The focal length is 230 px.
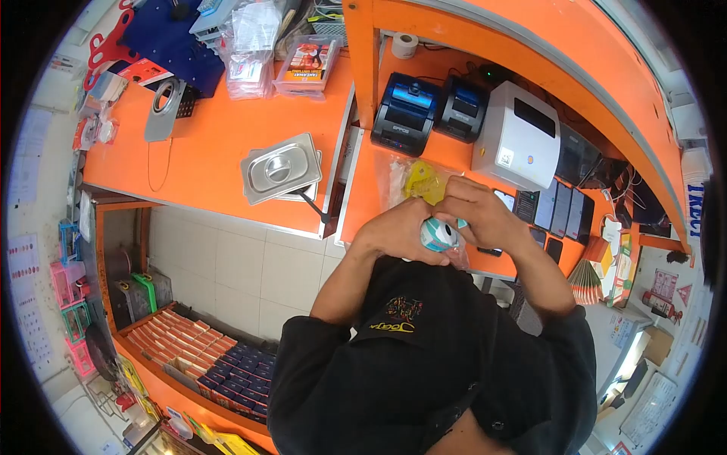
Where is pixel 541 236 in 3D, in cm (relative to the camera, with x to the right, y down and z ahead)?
(52.7, 0.7, 54.1)

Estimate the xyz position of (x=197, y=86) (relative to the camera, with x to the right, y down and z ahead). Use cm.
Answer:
(-53.3, -47.3, 48.6)

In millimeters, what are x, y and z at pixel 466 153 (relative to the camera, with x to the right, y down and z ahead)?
(265, -208, 536)

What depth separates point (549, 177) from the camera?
392mm

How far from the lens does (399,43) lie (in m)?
0.455

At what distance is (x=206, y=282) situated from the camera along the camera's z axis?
55.63 inches

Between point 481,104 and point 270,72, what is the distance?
0.552 m

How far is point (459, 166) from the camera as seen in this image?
53.6 cm

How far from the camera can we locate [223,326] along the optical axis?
142.9 cm

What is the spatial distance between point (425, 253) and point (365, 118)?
39.9 centimetres

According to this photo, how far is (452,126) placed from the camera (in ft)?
1.627

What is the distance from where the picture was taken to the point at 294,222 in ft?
2.901

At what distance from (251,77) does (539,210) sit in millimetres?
875

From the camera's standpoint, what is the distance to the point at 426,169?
1.570 feet

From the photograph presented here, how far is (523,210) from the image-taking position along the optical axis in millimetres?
541
